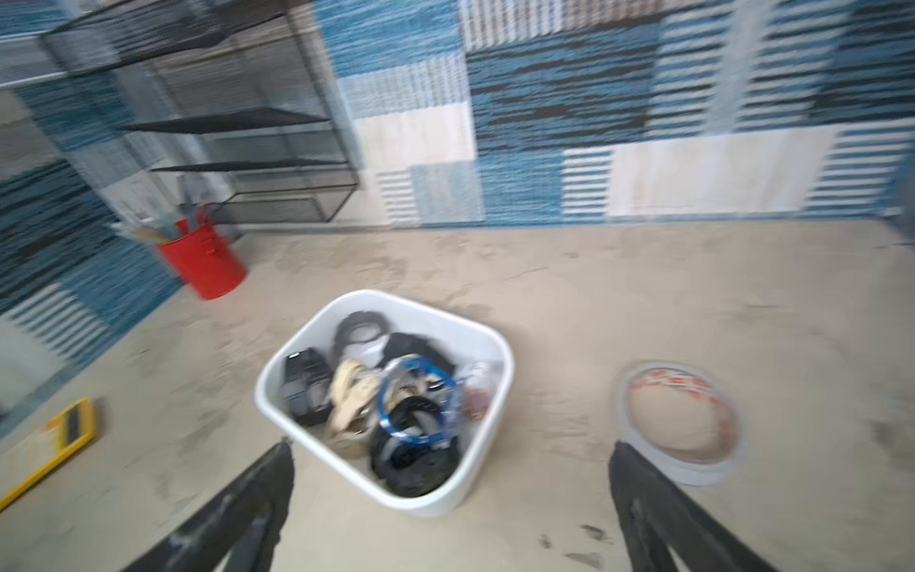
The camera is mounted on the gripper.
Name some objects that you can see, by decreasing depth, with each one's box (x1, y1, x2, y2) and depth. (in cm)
- red bucket: [157, 222, 246, 300], 55.5 cm
- tape roll: [332, 311, 390, 363], 40.6 cm
- white plastic bin: [255, 290, 515, 517], 35.3 cm
- tape roll: [376, 356, 463, 449], 27.2 cm
- tape roll: [613, 361, 746, 487], 25.8 cm

